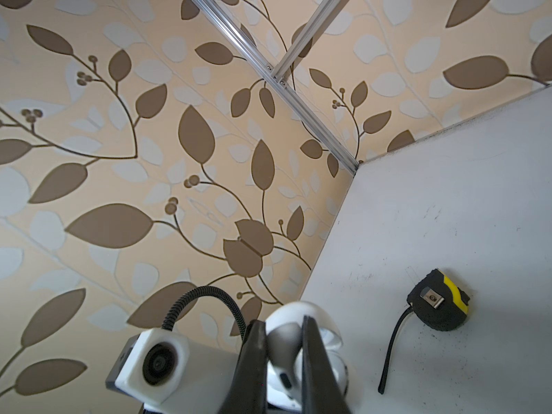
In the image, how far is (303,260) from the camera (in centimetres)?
75.3

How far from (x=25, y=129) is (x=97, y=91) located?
15.5 cm

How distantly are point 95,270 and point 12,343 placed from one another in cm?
15.5

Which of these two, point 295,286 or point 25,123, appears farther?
point 295,286

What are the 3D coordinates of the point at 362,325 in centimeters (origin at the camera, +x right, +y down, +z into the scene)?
(16.6, 21.1, 44.6)

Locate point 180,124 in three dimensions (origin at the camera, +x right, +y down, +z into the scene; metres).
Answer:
(-0.258, -0.210, 0.636)

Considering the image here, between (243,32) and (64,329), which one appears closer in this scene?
(64,329)

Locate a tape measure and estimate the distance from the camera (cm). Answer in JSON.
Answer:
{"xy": [439, 304], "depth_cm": 32.6}

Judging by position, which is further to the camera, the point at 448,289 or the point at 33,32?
the point at 33,32

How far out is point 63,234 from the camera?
1.624 feet

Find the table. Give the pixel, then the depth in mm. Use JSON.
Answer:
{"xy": [481, 179], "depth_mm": 428}

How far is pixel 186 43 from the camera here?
678 mm

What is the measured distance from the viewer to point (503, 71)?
0.470 m

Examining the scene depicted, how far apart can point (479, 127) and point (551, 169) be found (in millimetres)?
203

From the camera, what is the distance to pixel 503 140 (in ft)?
1.444

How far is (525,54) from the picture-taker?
434mm

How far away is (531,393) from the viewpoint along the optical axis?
0.240 metres

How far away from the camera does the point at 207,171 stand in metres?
0.650

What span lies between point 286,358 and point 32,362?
61.3 centimetres
